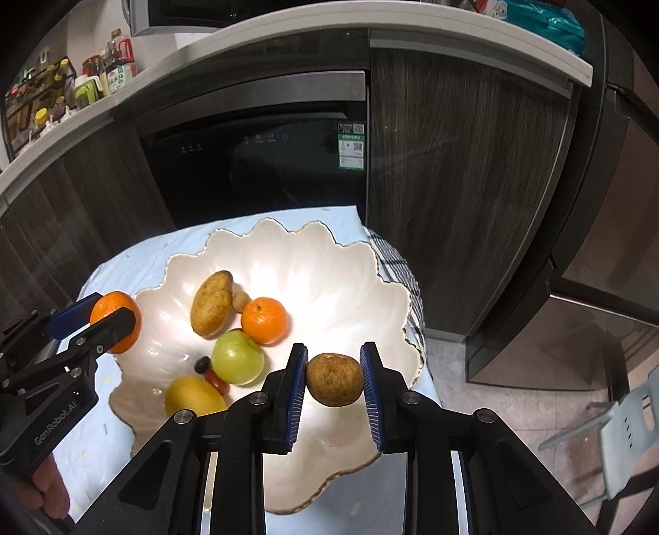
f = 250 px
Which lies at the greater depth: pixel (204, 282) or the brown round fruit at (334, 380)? pixel (204, 282)
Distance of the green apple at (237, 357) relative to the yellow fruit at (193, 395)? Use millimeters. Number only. 50
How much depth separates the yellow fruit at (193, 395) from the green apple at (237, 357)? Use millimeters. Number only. 33
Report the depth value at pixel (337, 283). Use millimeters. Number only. 258
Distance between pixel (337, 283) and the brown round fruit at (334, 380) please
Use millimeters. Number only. 166
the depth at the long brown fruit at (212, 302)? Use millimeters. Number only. 239
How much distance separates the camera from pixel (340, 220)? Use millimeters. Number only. 361
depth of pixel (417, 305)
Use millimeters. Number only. 266
